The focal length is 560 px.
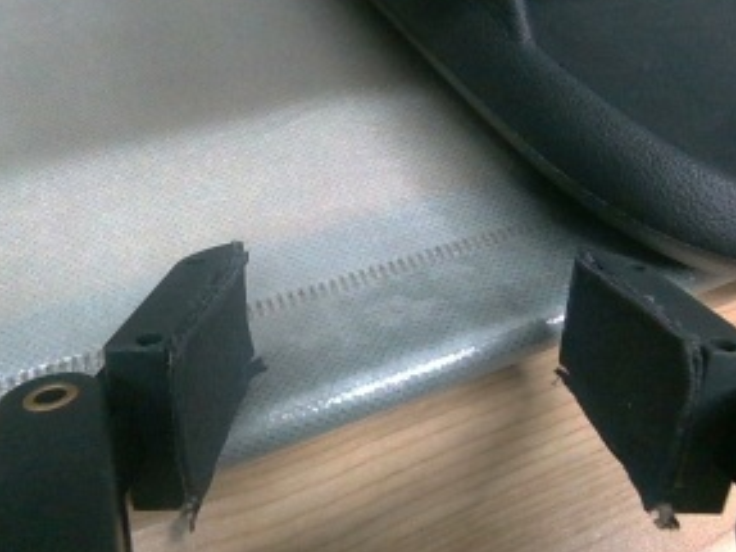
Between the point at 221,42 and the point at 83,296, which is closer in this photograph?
the point at 83,296

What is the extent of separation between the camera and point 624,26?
119 millimetres

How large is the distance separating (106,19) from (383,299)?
12.2 cm

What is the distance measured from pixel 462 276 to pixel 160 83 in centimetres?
9.7

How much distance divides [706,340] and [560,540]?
0.052 meters

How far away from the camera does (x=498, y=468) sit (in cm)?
10.6

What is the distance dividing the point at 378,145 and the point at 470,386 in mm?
65

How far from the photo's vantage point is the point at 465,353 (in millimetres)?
112

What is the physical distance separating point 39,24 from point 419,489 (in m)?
0.163

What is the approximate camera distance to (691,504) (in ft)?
0.240

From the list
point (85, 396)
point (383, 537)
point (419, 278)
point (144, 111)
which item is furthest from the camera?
point (144, 111)

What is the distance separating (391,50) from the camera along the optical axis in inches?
6.36

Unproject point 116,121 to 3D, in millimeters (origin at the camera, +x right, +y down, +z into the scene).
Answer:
(-65, -40, 141)

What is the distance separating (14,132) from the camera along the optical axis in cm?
13.7

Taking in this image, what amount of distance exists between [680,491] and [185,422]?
0.064 metres

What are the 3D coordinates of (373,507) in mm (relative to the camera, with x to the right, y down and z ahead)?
(1, 42, 101)

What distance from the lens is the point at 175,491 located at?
69 millimetres

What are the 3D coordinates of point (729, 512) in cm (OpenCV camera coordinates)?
(6.0, 3.9, 9.3)

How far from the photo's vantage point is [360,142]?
0.466ft

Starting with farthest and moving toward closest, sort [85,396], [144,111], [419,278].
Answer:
[144,111], [419,278], [85,396]

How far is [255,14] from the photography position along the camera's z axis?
0.166 meters

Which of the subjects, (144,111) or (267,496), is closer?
(267,496)
